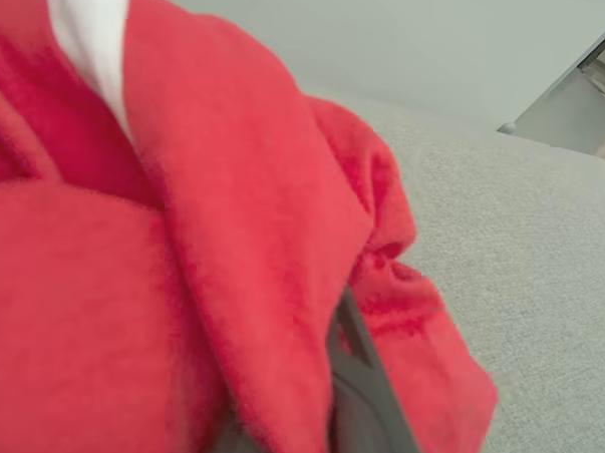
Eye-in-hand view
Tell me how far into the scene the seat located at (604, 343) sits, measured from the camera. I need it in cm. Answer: The camera is 32.8 centimeters from the seat located at (604, 343).
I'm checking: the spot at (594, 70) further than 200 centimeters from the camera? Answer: yes
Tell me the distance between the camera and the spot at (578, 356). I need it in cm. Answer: Approximately 30.0 centimeters.
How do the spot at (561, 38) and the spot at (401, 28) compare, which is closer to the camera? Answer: Closer: the spot at (401, 28)
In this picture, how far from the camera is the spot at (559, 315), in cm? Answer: I'd say 32.0 centimeters.
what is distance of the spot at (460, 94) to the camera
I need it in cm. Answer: The depth is 87.8 centimeters.
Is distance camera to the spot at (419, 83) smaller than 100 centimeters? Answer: yes
